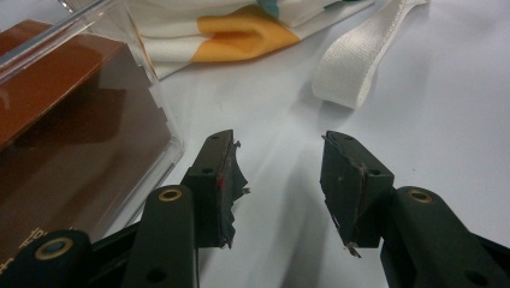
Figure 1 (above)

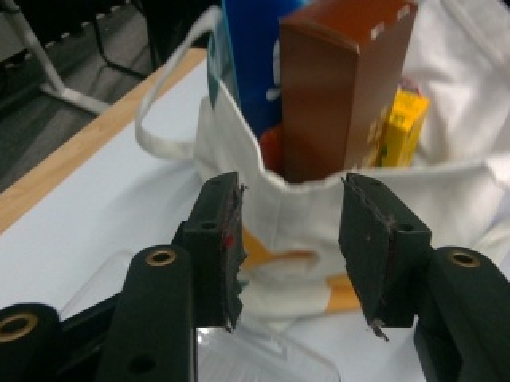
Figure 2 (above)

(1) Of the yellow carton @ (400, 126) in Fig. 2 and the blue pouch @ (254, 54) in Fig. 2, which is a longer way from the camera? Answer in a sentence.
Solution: Of the yellow carton @ (400, 126) in Fig. 2 and the blue pouch @ (254, 54) in Fig. 2, the more remote from the camera is the yellow carton.
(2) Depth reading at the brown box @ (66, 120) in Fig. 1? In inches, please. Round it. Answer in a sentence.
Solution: Seen from the camera, the brown box @ (66, 120) in Fig. 1 lies at a depth of 3 inches.
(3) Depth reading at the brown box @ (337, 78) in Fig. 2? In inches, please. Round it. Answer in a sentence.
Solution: The distance between the lens and the brown box @ (337, 78) in Fig. 2 is 7 inches.
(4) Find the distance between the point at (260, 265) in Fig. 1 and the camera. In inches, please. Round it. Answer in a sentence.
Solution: The point at (260, 265) in Fig. 1 appears at a camera distance of 4 inches.
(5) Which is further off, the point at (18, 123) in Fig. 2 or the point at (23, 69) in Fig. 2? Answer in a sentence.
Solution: Between the point at (18, 123) in Fig. 2 and the point at (23, 69) in Fig. 2, the object deeper in the scene is the point at (23, 69) in Fig. 2.
